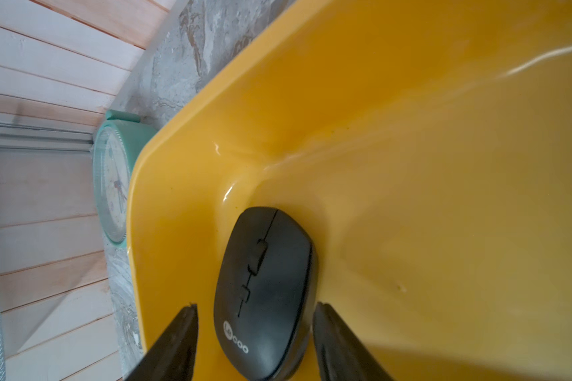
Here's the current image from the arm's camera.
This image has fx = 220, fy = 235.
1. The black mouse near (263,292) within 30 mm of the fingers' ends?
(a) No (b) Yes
b
